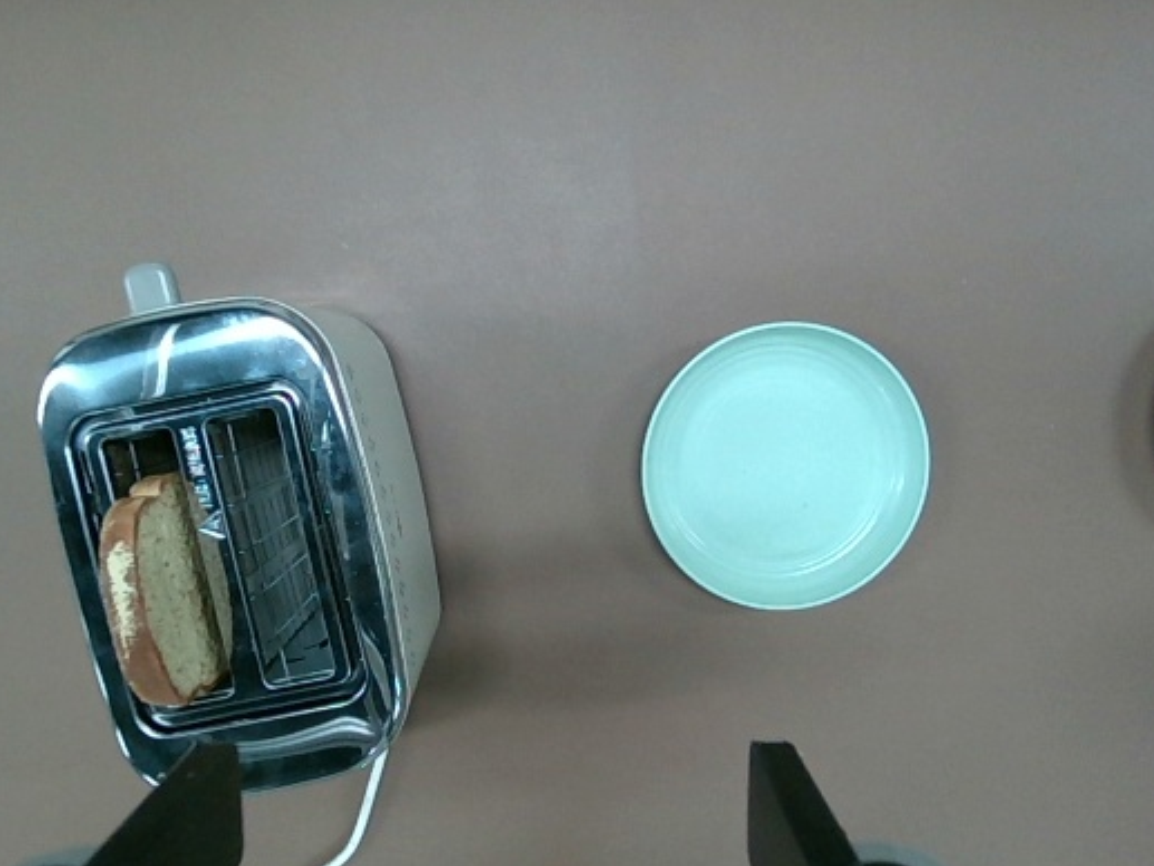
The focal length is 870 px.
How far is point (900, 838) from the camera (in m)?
0.64
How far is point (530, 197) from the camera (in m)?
0.59
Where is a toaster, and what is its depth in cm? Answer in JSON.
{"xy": [264, 400], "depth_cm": 41.8}
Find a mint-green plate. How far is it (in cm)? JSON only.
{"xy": [784, 445], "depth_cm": 60.6}
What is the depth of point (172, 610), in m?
0.40
